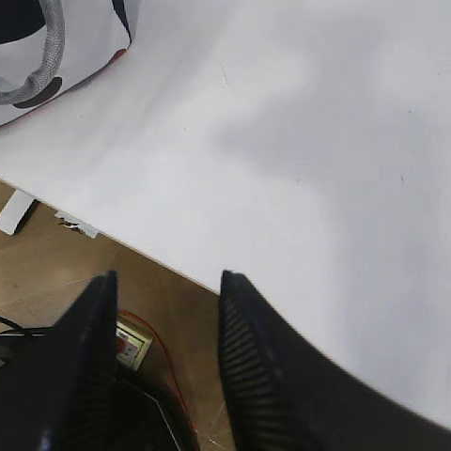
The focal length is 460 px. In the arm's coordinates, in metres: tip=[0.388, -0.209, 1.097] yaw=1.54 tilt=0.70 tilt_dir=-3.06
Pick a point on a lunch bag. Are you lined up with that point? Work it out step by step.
Lunch bag: at (8, 66)
Where the gripper would land if lowered straight down: (199, 331)
Offset right in the image ≈ -0.150 m
Offset up in the image ≈ 0.219 m
Image right, in the arm's axes = (cos(yaw), sin(yaw)) = (cos(1.54), sin(1.54)) = (0.031, 1.000)
Image up, in the arm's axes = (-sin(yaw), cos(yaw)) = (-1.000, 0.031)
Move = offset right × image right + offset up × image up = -0.150 × (0.031, 1.000) + 0.219 × (-1.000, 0.031) = (-0.224, -0.143) m
Goal = tip + move = (0.388, -0.209) + (-0.224, -0.143) = (0.164, -0.352) m
Length of the move = √((-0.224)² + (-0.143)²) = 0.266 m
Lined up (within 0.02 m)? 0.266 ≥ 0.02, so no
